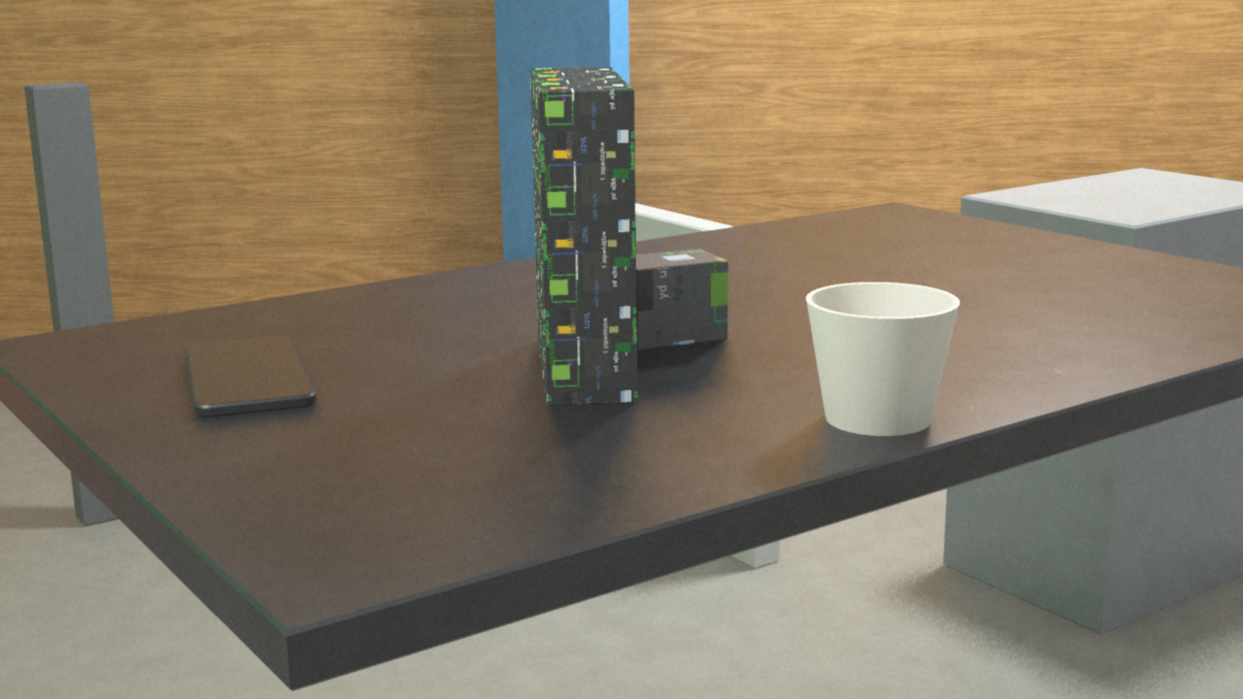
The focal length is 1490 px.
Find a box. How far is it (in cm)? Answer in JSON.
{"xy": [681, 298], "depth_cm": 108.7}
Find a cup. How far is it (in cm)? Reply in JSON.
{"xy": [881, 353], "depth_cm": 87.2}
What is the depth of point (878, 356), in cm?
87.3
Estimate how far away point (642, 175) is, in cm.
392.7
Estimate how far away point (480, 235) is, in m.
3.96
